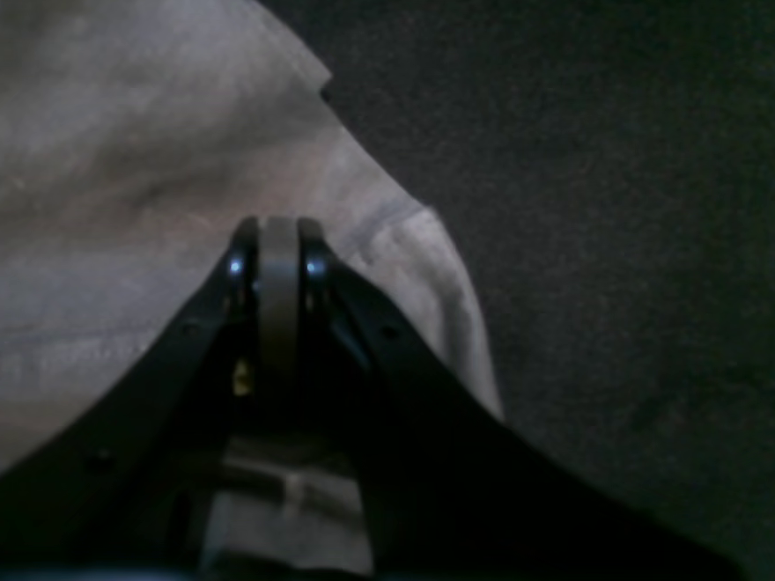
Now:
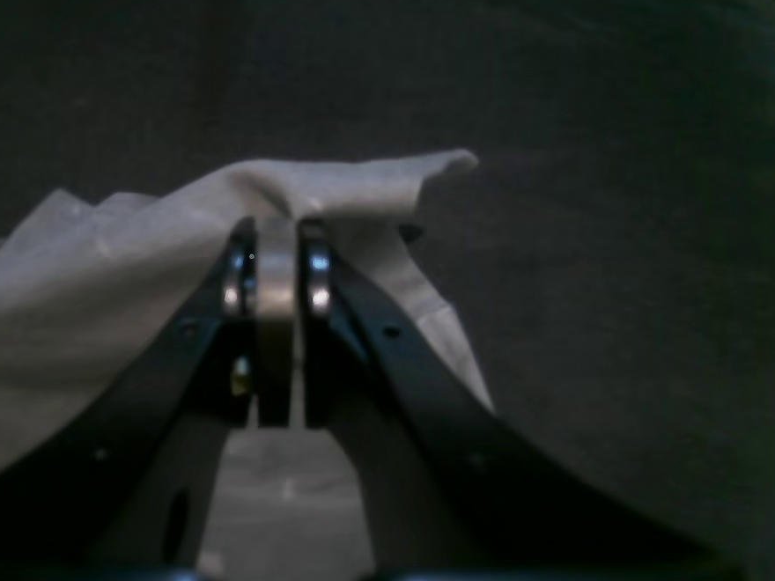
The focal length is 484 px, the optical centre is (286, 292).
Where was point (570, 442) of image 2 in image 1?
[617, 214]
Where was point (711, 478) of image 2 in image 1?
out of view
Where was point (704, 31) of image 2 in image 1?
out of view
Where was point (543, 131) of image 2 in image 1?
out of view
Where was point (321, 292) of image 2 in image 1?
moved
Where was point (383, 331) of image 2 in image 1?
on the gripper
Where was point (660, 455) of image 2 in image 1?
[758, 198]
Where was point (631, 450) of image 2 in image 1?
[714, 201]
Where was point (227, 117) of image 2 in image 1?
out of view
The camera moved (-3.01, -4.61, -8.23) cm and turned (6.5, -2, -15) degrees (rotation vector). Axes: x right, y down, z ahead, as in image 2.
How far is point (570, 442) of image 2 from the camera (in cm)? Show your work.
In image 1: (617, 214)
Lens distortion: small
Corrected for the turn = (617, 214) rotated by (-6.5, 2, 15) degrees = (644, 360)
Shift in y = 360 - 442 = -82 px
Pixels from centre = 360 - 292 = 68 px
Depth = (focal length · move down - pixels from centre · move ahead) / shift = (484 · (-4.61) - 68 · (-8.23)) / (-82) = (-2231.24 - (-559.64)) / (-82) = -1671.6 / (-82) = 20.4 cm
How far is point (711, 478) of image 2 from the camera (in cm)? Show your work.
In image 1: out of view, so can't triangulate
Depth by eye ≈ 20.1 cm
